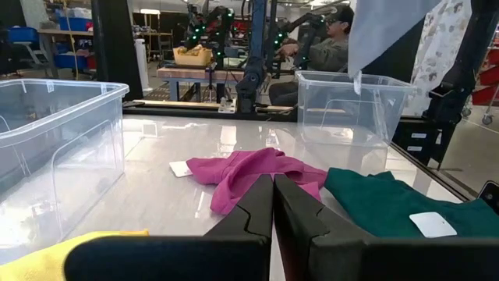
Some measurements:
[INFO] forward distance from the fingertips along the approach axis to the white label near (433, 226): 17.8 cm.
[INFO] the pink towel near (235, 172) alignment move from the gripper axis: 3.4 cm left, 10.4 cm down.
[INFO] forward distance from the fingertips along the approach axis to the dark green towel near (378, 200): 22.2 cm.
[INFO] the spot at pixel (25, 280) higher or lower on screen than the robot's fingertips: Lower.
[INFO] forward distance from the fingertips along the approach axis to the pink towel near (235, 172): 22.3 cm.
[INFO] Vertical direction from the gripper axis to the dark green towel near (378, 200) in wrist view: Down.
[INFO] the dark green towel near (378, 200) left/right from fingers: 17.6 cm right.
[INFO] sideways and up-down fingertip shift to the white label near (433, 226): 23.2 cm right, 16.2 cm down.
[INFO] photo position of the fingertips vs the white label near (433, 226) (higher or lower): Higher.
